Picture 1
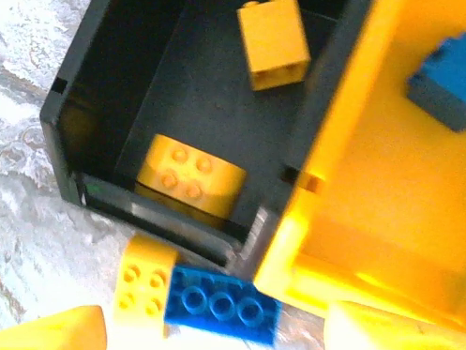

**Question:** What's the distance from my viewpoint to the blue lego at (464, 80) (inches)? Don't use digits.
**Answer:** Eight inches.

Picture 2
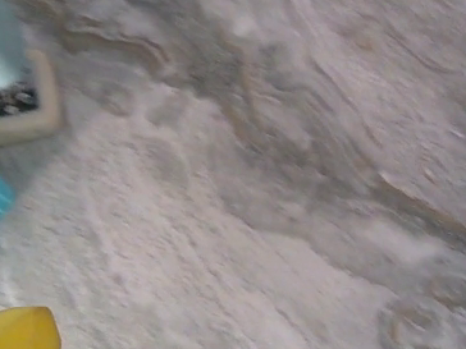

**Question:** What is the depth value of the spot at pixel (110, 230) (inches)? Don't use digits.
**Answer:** Nine inches.

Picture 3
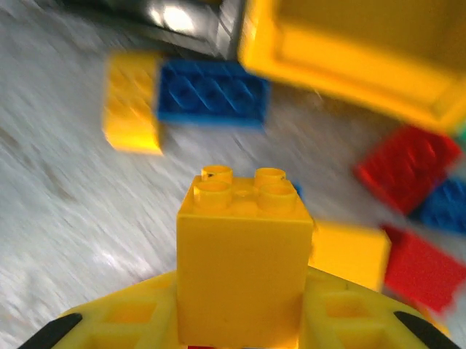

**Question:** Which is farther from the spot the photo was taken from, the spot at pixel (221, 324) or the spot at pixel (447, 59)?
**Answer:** The spot at pixel (447, 59).

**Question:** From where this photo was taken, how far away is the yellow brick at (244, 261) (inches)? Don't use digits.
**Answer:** Three inches.

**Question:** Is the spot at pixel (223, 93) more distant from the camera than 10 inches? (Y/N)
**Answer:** N.

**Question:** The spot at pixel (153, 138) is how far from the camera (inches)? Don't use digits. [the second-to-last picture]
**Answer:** Nine inches.

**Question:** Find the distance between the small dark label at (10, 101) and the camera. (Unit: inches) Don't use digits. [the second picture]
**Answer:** Nine inches.

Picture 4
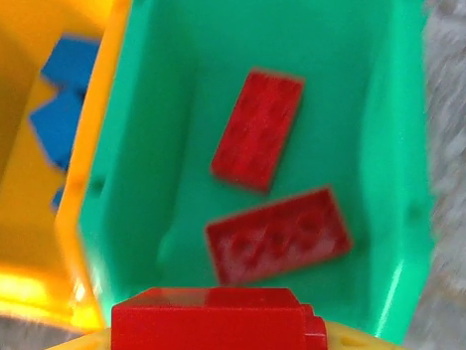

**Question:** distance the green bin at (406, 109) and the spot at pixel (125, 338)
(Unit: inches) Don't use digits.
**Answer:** Five inches.

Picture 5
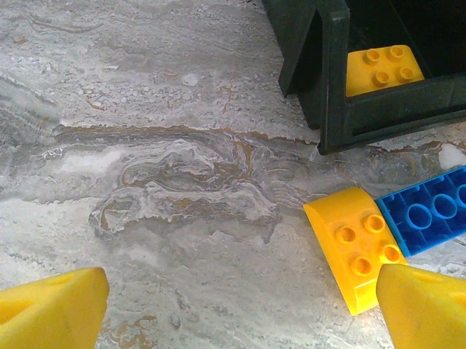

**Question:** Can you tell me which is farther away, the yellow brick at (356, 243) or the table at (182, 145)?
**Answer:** The table.

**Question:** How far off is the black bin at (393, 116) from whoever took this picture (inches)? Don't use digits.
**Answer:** Six inches.

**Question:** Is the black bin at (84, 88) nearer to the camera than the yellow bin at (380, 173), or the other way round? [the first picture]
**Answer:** The black bin.

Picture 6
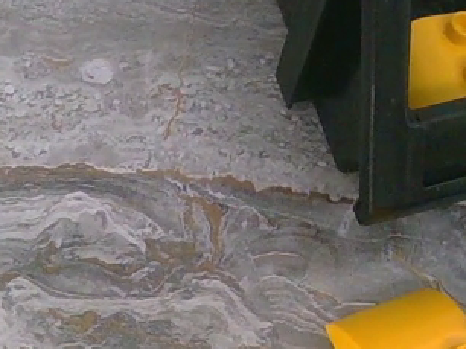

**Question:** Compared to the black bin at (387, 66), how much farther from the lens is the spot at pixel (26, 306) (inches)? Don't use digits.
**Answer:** One inch.

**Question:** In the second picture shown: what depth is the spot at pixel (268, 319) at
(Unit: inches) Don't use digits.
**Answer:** Eight inches.

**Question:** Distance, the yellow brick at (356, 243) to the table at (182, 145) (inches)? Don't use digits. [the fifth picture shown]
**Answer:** Four inches.

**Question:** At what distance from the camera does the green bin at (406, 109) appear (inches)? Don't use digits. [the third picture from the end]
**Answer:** Five inches.

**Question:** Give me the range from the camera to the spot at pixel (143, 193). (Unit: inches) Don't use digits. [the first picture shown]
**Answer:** Eight inches.

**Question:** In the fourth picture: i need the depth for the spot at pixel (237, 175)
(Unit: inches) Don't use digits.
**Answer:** Eight inches.

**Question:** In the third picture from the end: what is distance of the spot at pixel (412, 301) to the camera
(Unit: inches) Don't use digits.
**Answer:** Five inches.

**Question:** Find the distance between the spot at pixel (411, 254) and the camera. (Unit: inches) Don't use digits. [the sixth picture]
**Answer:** Seven inches.

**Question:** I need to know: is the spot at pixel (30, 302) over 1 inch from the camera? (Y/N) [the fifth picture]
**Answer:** Y.

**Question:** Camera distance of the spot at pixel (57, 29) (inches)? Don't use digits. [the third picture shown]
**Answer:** Seven inches.

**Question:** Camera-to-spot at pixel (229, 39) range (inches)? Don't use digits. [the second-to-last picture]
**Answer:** Eight inches.

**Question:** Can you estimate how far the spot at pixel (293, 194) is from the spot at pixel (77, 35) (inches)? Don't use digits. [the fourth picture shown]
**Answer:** Six inches.

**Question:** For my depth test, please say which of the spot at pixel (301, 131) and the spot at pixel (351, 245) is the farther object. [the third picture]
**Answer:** The spot at pixel (301, 131).

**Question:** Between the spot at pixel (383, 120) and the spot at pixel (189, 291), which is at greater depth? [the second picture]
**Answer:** The spot at pixel (383, 120).

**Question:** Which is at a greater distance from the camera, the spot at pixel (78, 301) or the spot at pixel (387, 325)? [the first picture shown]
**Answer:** The spot at pixel (78, 301).

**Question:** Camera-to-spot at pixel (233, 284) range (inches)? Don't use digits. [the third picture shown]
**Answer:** Three inches.

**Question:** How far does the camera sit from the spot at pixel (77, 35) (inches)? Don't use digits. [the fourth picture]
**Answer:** Nine inches.

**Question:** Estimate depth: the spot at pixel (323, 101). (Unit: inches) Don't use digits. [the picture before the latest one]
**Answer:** Five inches.

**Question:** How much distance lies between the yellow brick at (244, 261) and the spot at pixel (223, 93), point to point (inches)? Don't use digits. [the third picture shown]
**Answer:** Five inches.

